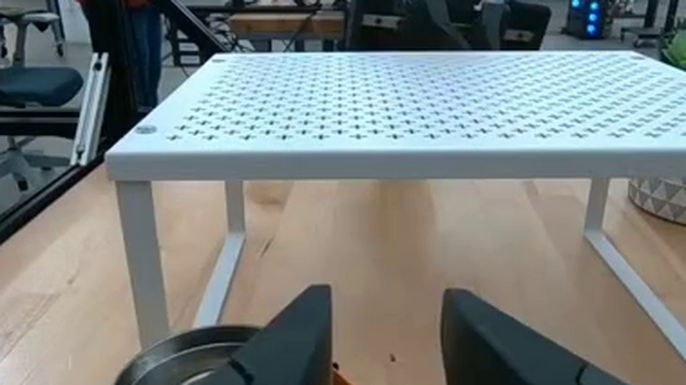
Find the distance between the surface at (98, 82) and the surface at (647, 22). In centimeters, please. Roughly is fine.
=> Approximately 445 cm.
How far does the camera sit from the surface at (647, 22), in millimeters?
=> About 4248 mm from the camera.
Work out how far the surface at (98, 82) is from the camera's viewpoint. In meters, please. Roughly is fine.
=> 0.71 m.
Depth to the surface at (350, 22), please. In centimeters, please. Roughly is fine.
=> Looks like 52 cm.
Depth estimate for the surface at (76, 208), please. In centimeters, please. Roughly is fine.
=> Somewhere near 56 cm.
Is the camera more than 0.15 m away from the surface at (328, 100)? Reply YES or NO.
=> YES.
